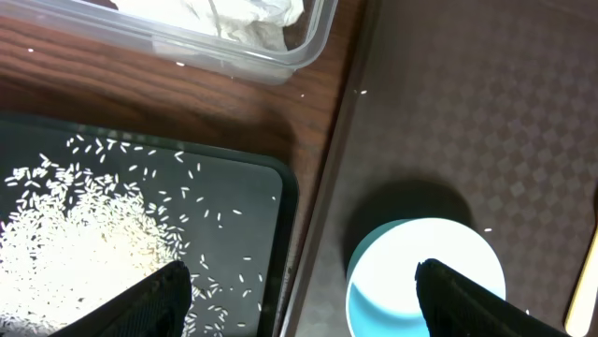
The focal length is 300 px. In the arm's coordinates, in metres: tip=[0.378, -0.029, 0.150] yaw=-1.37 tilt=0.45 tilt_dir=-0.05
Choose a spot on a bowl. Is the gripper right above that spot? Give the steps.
Bowl: at (407, 241)
Spot straight below the gripper: (277, 205)
Gap right in the picture: about 0.111 m
Gap up in the picture: about -0.032 m
Picture right, in the arm's axes = (cos(yaw), sin(yaw)) = (cos(-1.37), sin(-1.37)) = (0.199, -0.980)
Picture up, in the arm's axes = (-sin(yaw), cos(yaw)) = (0.980, 0.199)
Move = gap right * picture right + gap up * picture up = 0.111 * (0.199, -0.980) + (-0.032) * (0.980, 0.199) = (-0.009, -0.115) m
Target = tip + move = (0.378, -0.029) + (-0.009, -0.115) = (0.369, -0.144) m
Distance to move = sqrt((-0.009)^2 + (-0.115)^2) = 0.115 m
Lined up (within 0.02 m)? 0.115 >= 0.02, so no
